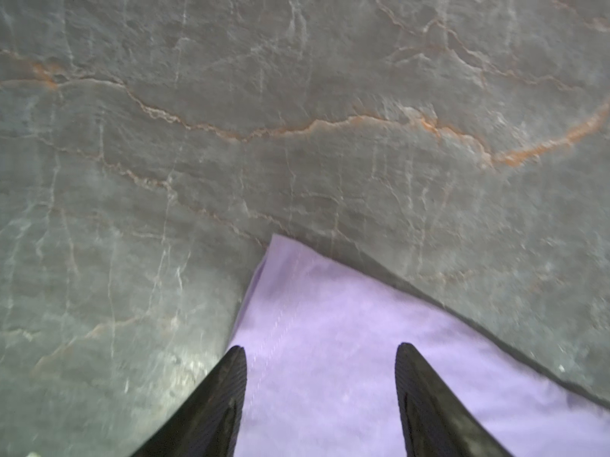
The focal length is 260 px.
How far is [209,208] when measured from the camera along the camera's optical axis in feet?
0.38

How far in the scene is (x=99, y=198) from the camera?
113 millimetres

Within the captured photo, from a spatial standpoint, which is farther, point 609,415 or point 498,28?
point 609,415

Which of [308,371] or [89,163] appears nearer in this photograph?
[89,163]

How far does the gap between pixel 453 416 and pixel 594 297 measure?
0.518 ft

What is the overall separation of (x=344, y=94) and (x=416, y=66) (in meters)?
0.04

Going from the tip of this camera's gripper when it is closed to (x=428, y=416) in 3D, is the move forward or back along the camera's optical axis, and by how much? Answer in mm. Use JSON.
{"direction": "back", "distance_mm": 27}

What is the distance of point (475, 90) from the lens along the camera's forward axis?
0.12m

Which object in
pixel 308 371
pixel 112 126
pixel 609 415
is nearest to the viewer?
pixel 112 126

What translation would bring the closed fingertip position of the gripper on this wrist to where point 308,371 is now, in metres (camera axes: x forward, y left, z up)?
(0.036, 0.003, -0.020)

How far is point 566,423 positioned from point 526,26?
217mm

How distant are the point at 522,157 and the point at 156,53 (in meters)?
0.18

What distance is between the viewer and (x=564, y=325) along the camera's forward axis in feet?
0.47

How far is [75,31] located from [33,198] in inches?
2.53

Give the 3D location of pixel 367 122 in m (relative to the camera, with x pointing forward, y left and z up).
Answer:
(0.117, -0.030, 0.047)

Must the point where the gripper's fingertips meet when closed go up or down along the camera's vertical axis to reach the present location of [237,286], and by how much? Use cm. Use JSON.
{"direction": "up", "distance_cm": 2.2}

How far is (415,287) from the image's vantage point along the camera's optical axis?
0.430 ft

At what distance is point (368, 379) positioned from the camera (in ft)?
0.45

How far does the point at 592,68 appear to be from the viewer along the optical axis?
0.400ft

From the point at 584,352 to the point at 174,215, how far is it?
0.24m

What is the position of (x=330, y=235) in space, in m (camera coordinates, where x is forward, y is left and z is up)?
(0.123, -0.013, -0.003)

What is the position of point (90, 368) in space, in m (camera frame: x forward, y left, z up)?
(0.123, 0.095, -0.058)

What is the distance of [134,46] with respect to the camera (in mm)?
106

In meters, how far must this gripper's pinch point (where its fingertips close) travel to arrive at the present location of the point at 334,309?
0.04

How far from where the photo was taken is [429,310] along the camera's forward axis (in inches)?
5.26

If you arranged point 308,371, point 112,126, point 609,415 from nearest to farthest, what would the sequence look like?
point 112,126
point 308,371
point 609,415

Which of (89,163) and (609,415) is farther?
(609,415)
